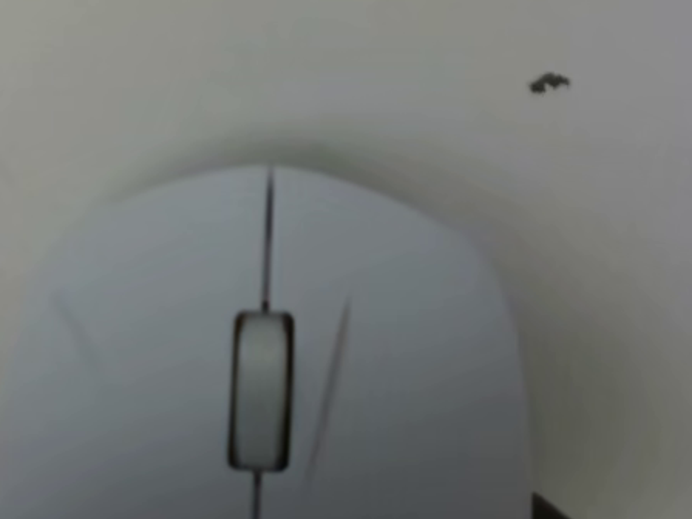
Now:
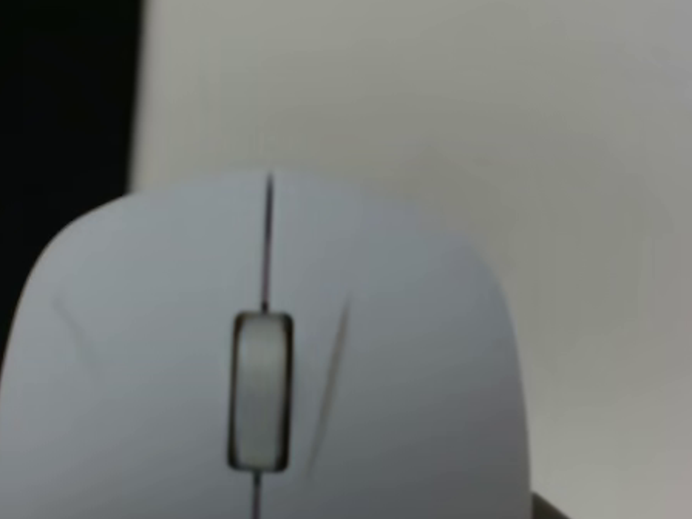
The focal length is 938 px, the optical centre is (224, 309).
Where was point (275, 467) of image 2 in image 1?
moved
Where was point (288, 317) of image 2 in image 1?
moved
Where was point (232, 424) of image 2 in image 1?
moved
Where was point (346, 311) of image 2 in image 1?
moved
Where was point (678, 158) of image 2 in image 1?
out of view
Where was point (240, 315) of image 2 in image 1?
moved
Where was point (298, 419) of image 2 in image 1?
moved
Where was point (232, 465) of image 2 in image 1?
moved
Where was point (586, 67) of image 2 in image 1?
out of view
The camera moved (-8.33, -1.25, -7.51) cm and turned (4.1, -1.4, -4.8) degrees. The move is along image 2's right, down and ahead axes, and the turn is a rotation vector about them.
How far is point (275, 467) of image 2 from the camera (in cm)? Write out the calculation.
In image 1: it moved, so can't triangulate
Estimated depth ≈ 9.9 cm
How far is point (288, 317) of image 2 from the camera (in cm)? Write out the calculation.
In image 1: it moved, so can't triangulate
Estimated depth ≈ 10.1 cm
